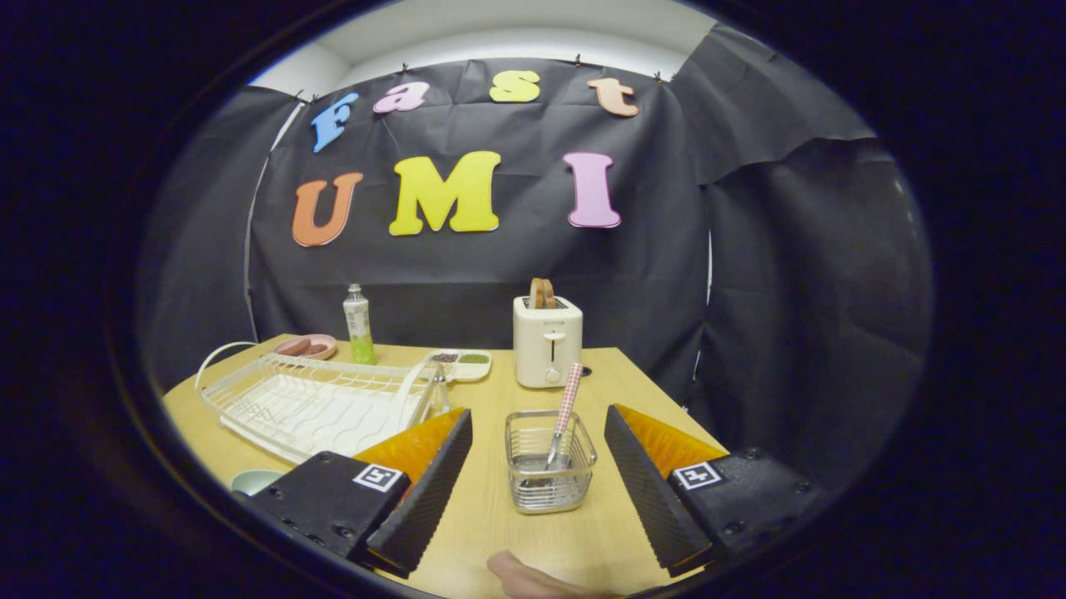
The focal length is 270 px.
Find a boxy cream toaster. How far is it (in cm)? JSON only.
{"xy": [545, 325], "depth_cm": 46.7}
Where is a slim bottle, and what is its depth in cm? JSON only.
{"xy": [356, 304], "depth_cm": 49.8}
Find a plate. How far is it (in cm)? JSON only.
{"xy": [320, 339], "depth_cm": 62.6}
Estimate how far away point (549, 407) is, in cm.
43.1
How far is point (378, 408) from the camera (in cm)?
33.8
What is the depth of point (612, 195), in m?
0.739
